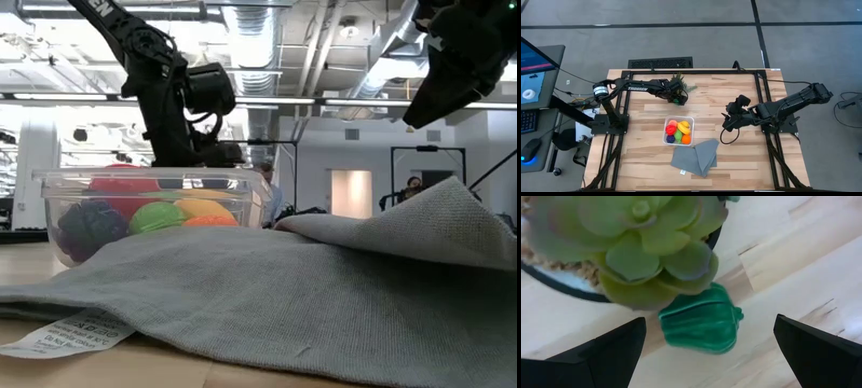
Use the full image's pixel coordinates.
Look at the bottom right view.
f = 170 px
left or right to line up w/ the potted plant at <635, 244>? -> Left
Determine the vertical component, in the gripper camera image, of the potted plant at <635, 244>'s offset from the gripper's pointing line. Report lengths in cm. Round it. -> 5 cm up
